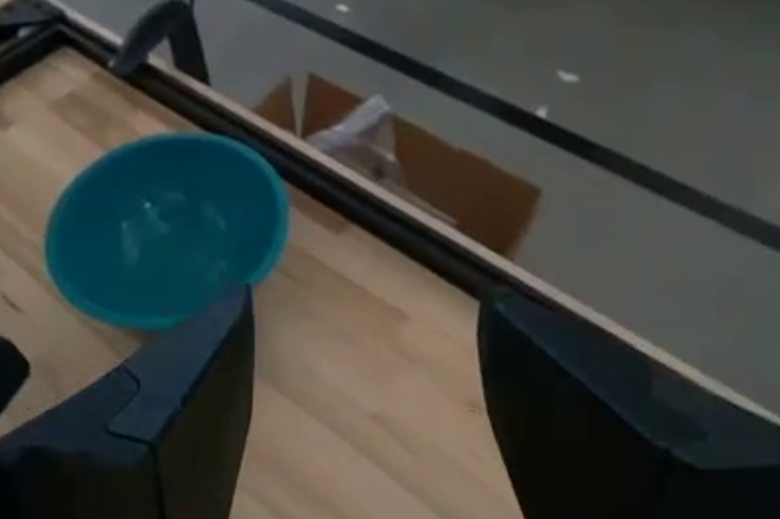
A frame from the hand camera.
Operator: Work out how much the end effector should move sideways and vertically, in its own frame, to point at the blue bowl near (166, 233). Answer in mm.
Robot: left by 110 mm / down by 129 mm
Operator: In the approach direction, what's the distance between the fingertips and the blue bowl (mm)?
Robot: 326 mm
